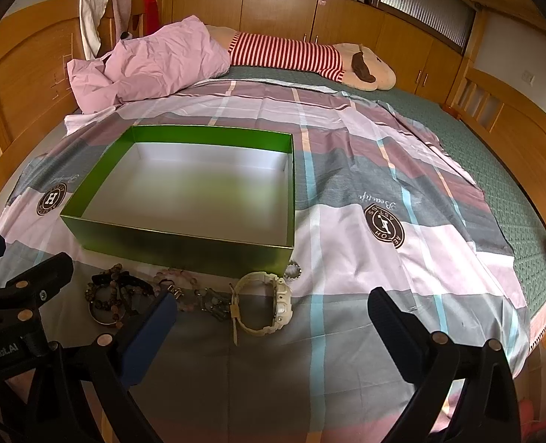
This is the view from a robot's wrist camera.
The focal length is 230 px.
Input: Assess if point (225, 124) is at a larger distance from the camera than point (362, 185).
Output: Yes
Input: Assess if point (290, 284) is at a larger distance from the camera than point (184, 406).
Output: Yes
Input: Assess if point (290, 380) is at a larger distance from the camera than point (404, 109).
Output: No
Input: How far from the camera would you say point (393, 75) is?
Output: From where the picture was taken, point (393, 75) is about 0.878 metres away.
Input: What's the 3D distance point (362, 185) to point (290, 284)?
Output: Taking depth into account, point (362, 185) and point (290, 284) are 0.231 metres apart.
